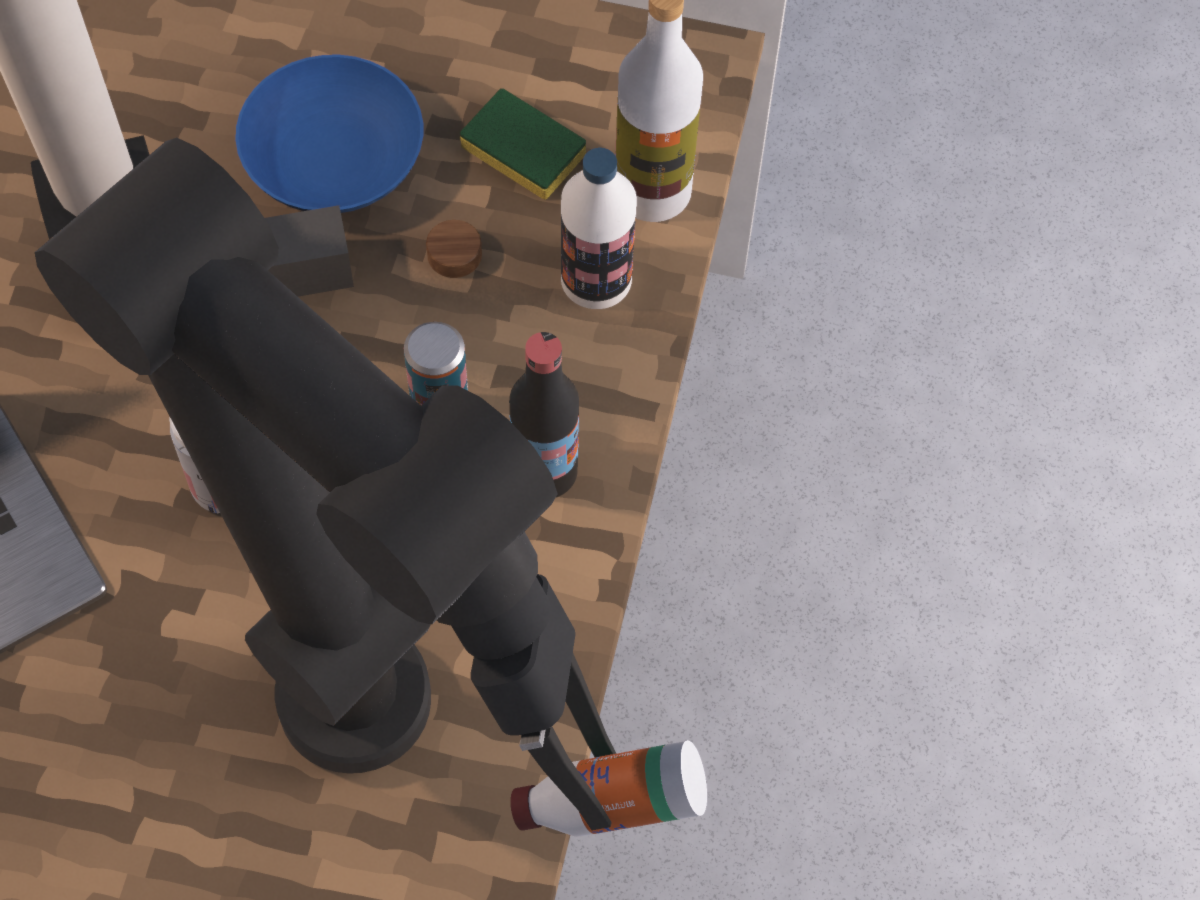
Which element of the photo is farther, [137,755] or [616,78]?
[616,78]

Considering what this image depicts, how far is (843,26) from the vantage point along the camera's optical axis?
9.750ft

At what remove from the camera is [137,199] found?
1.31m

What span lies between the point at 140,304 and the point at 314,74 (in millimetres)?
897

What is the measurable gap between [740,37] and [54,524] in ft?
2.75

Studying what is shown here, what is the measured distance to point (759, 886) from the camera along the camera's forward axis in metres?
2.45

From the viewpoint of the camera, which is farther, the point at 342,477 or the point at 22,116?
the point at 22,116

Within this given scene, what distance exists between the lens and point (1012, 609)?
2600mm

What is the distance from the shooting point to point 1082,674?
100.99 inches

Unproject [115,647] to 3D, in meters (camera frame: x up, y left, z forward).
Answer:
(-0.173, 0.425, 1.914)

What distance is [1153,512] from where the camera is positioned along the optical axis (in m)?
2.66

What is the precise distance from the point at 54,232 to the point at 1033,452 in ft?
4.27

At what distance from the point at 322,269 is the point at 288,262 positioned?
0.119ft

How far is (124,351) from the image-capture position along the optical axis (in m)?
1.34

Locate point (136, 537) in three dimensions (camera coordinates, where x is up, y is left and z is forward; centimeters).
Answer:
(-7.9, 41.6, 196.0)

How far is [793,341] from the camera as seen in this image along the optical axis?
108.46 inches
